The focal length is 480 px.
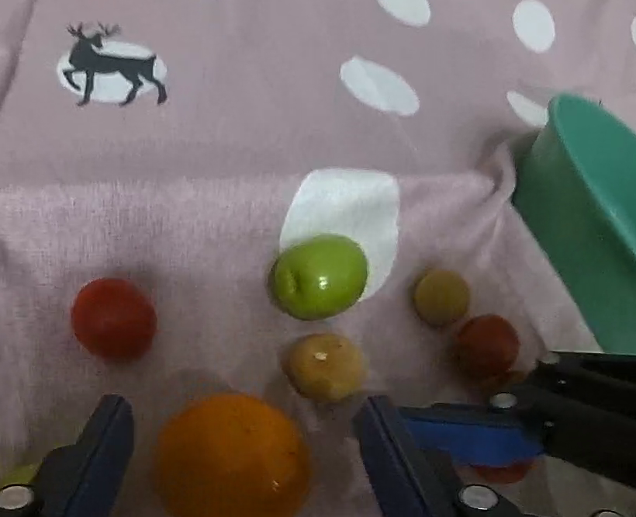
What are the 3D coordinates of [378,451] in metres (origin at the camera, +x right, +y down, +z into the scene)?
(0.015, 0.043, 0.102)

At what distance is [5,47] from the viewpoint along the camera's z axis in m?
0.230

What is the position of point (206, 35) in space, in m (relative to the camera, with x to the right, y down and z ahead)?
(-0.076, -0.163, 0.315)

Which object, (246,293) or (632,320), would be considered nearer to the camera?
(246,293)

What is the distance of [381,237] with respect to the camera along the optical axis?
0.237 m

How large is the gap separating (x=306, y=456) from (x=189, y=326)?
74 millimetres

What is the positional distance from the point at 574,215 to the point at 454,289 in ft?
0.281

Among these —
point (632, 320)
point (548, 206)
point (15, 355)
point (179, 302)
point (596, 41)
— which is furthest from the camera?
point (596, 41)

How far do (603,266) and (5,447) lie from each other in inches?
10.91

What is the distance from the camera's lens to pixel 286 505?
12.1 cm

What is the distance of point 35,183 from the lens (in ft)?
0.518

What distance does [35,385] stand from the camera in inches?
5.40

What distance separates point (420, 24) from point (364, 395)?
426mm

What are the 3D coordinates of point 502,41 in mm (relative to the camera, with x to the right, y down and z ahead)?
(238, -268, 524)

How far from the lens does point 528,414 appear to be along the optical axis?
131mm

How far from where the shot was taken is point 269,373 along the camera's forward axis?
18.2 cm

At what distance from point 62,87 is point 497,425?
0.265 m

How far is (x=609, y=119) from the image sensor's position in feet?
1.075

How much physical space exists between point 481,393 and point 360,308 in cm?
7.1

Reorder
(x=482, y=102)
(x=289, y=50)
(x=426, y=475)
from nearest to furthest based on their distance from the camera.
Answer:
(x=426, y=475)
(x=289, y=50)
(x=482, y=102)

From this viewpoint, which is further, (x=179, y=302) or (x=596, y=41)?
(x=596, y=41)

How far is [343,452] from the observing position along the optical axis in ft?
0.564

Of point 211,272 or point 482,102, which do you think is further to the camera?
point 482,102
